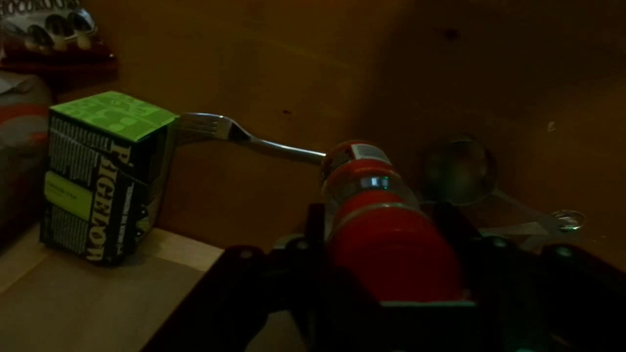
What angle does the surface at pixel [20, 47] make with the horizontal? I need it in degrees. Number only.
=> 28
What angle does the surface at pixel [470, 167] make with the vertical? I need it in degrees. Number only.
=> 82
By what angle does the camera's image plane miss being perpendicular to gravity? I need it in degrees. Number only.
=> 22
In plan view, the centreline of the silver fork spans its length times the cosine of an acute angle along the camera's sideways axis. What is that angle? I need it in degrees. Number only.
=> 6
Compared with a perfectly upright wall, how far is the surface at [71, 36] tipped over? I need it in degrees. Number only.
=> 58
